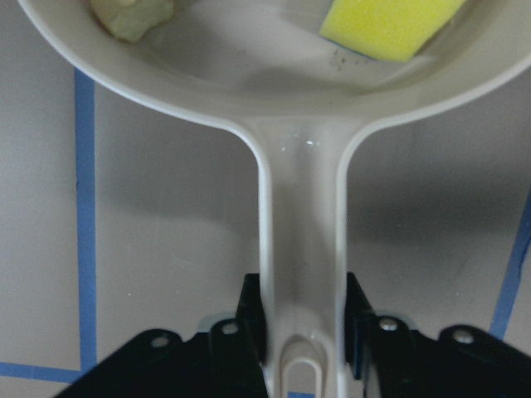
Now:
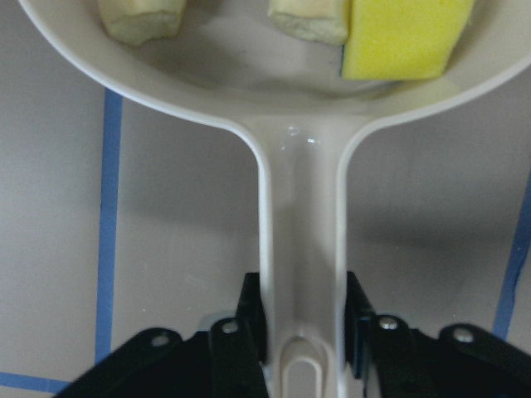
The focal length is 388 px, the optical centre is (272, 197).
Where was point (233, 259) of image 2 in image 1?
[220, 246]
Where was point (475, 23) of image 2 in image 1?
out of view
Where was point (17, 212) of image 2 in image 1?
out of view
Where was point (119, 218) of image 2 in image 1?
[98, 204]
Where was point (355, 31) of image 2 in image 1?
out of view
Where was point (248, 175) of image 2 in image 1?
[234, 158]
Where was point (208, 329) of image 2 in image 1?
on the gripper
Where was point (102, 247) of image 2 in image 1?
[81, 235]
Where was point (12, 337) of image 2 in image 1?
out of view
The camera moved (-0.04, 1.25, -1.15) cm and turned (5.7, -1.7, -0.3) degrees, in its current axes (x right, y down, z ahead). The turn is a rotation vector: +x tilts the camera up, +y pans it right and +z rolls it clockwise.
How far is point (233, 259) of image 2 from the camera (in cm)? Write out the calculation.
Same point in image 1: (220, 246)
Lens distortion: small
Without the rotation = (220, 246) rotated by (-5.7, 1.7, 0.3) degrees = (231, 285)
Shift in y = 285 - 259 = 26 px
Pixels from centre = 285 - 197 = 88 px
Depth = (focal length × move down - pixels from centre × move ahead) / shift = (388 × 1.25 - 88 × (-1.15)) / 26 = (485 - (-101.2)) / 26 = 586.2 / 26 = 22.5 cm
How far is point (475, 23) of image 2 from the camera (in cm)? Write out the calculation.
Same point in image 1: out of view, so can't triangulate
Estimated depth ≈ 16.5 cm
